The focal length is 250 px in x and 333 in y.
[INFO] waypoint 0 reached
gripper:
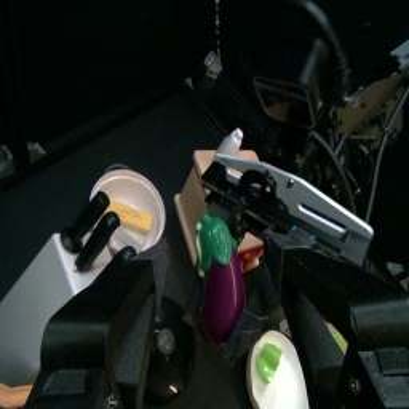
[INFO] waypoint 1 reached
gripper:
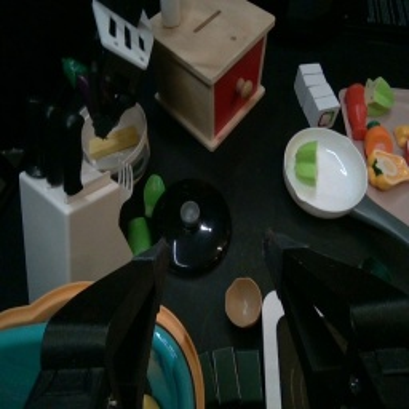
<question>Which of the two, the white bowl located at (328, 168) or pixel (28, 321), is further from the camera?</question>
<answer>the white bowl located at (328, 168)</answer>
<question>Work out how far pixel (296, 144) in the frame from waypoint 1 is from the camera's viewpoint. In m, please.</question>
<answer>0.406 meters</answer>
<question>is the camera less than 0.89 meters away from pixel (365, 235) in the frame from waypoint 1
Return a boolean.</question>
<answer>true</answer>
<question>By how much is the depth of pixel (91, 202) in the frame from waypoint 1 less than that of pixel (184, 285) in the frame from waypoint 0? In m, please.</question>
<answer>0.214 meters</answer>
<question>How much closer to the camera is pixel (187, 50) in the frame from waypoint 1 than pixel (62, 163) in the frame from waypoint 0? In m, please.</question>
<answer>0.080 meters</answer>
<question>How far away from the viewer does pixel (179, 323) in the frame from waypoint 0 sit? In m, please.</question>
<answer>0.402 meters</answer>
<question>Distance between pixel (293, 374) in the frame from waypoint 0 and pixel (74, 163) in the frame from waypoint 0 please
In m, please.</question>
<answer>0.508 meters</answer>
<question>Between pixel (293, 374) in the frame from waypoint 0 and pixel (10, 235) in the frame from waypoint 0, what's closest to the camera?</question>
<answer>pixel (10, 235) in the frame from waypoint 0</answer>
